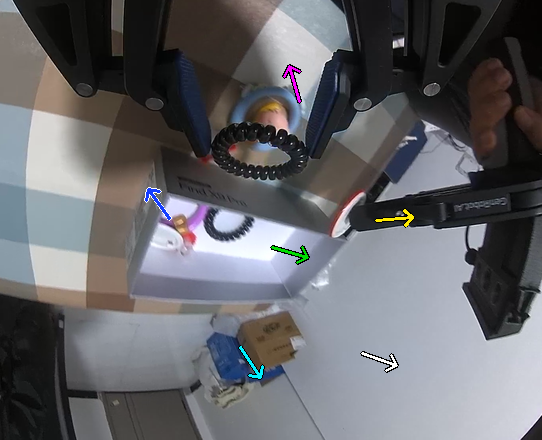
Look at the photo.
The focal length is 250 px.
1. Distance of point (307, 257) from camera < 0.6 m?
Yep
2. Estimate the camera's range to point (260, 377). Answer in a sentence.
Point (260, 377) has a depth from the camera of 1.101 m.
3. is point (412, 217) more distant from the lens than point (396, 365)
Nope
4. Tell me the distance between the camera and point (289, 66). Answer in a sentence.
The camera's distance to point (289, 66) comes out to 0.157 m.
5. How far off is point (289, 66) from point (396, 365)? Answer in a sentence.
A string stretched from point (396, 365) to point (289, 66) would measure 1.089 m.
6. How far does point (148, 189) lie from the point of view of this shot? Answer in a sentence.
The distance from the camera to point (148, 189) is 0.154 m.
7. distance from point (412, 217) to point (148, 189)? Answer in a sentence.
The straight-line distance between point (412, 217) and point (148, 189) is 0.174 m.
